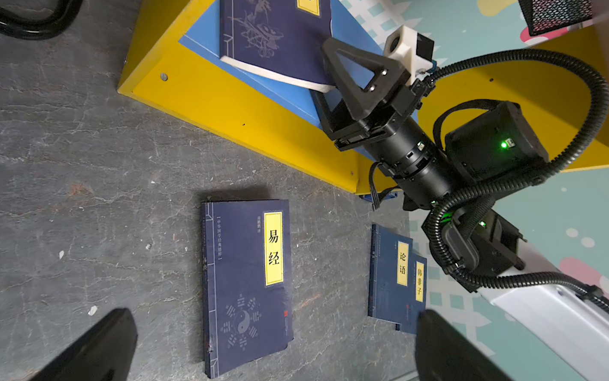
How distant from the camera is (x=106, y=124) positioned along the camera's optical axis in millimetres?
286

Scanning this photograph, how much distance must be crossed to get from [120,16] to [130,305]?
30.8cm

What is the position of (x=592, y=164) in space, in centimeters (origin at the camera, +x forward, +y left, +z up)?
(42.8, -37.7, 3.6)

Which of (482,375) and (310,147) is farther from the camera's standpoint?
(310,147)

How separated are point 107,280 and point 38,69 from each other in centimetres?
20.7

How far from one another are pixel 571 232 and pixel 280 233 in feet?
2.13

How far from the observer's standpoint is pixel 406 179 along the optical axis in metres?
0.30

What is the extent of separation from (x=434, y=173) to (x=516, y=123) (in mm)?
73

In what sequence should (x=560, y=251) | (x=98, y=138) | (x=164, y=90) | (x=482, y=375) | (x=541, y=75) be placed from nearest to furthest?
(x=482, y=375), (x=98, y=138), (x=164, y=90), (x=541, y=75), (x=560, y=251)

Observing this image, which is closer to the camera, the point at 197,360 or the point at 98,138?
the point at 98,138

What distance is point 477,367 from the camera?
0.08 meters

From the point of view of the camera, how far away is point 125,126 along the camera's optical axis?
0.989 ft

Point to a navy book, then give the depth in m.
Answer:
[274,3], 0.259 m

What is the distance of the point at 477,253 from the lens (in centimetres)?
30.6

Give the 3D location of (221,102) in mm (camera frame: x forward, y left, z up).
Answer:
(394, 121, 120)

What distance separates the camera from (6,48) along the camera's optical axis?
0.22 meters

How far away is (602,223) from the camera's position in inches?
26.02

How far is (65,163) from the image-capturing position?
10.07 inches
